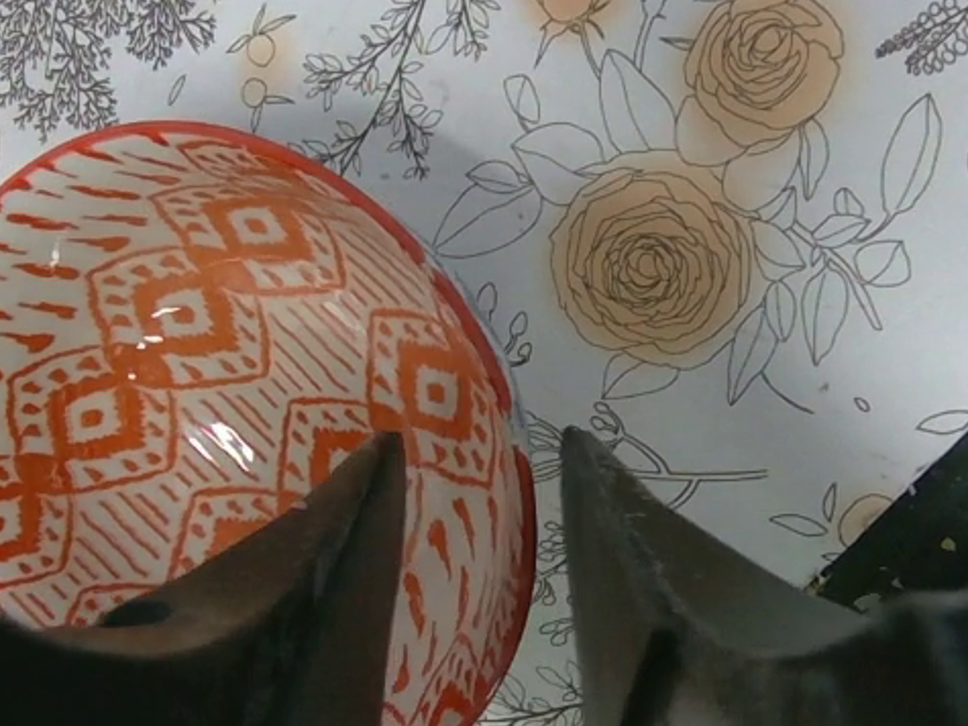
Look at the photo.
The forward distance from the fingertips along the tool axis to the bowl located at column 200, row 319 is 4 cm.
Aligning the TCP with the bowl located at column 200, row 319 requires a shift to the left.
